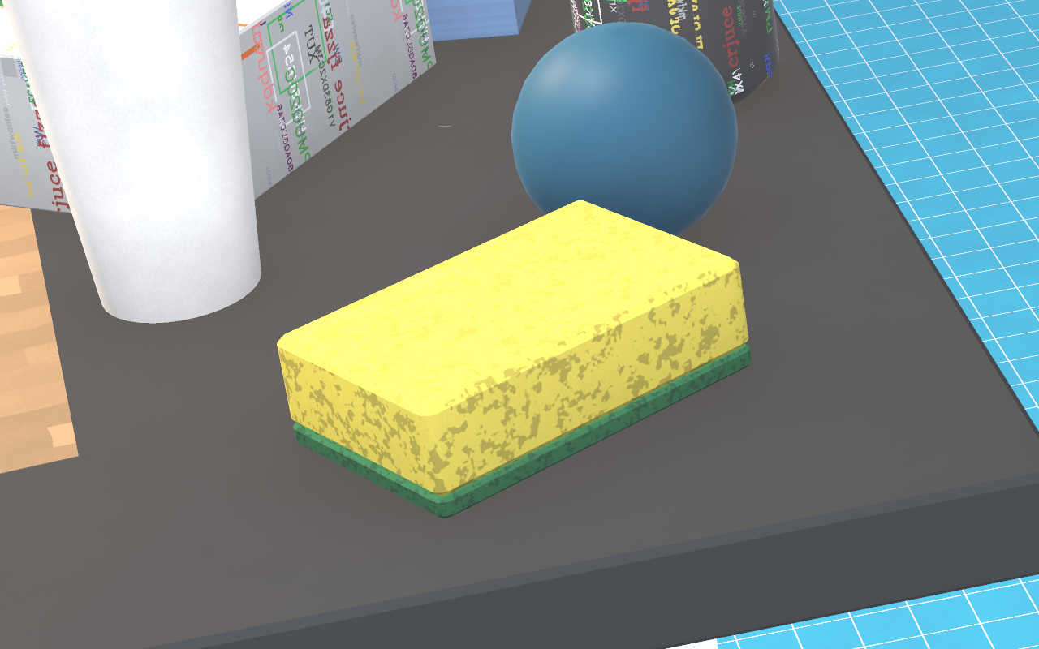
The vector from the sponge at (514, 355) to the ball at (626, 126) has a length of 11.1 cm.
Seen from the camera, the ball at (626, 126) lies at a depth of 96.3 cm.
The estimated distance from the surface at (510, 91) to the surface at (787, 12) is 238.1 cm.
